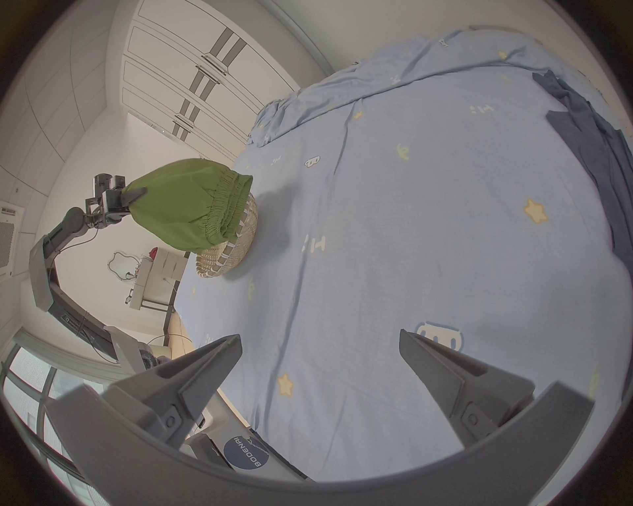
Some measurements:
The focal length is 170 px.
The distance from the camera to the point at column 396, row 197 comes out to 24 cm.
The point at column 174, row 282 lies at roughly 257 cm from the camera.
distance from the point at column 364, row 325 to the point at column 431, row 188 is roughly 21 cm
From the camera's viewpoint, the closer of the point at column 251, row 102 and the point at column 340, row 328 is the point at column 340, row 328.
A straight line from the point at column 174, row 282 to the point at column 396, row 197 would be 364 cm long.
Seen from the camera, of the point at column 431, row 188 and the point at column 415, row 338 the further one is the point at column 431, row 188.
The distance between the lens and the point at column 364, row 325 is 20 cm.
